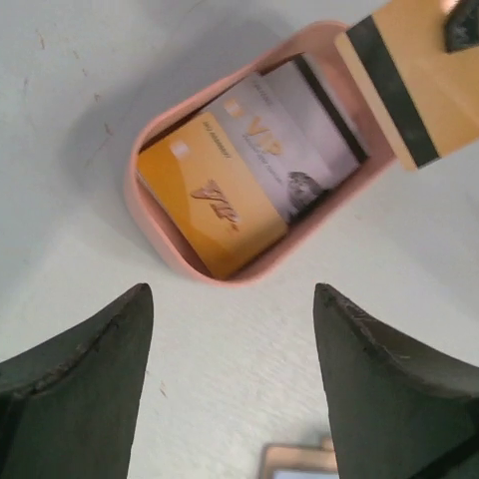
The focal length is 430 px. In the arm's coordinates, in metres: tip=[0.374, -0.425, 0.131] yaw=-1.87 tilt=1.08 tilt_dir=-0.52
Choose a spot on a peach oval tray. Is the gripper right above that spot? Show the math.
Peach oval tray: pixel (312, 40)
Where the gripper would land: (162, 298)
Gap right in the picture: about 0.090 m
Gap up in the picture: about 0.168 m
Picture right, in the arm's axes = (cos(yaw), sin(yaw)) = (cos(-1.87), sin(-1.87)) = (-0.295, -0.956)
Picture up, in the arm's axes = (-sin(yaw), cos(yaw)) = (0.956, -0.295)
Move = gap right * picture right + gap up * picture up = 0.090 * (-0.295, -0.956) + 0.168 * (0.956, -0.295) = (0.134, -0.136) m
Target = tip + move = (0.374, -0.425) + (0.134, -0.136) = (0.508, -0.561) m
Distance to move = sqrt(0.134^2 + (-0.136)^2) = 0.191 m
Lined up (within 0.02 m)? 0.191 >= 0.02, so no
